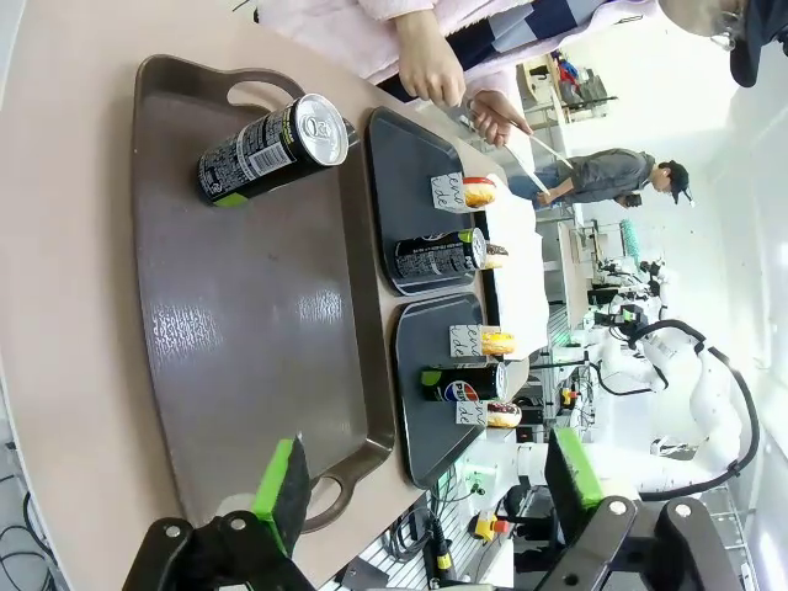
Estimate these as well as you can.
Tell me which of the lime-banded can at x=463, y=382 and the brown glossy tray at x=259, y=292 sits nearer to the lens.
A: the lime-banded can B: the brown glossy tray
B
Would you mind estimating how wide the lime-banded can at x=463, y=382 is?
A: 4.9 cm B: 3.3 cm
A
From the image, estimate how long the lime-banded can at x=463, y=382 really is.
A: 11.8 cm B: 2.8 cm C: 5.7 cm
A
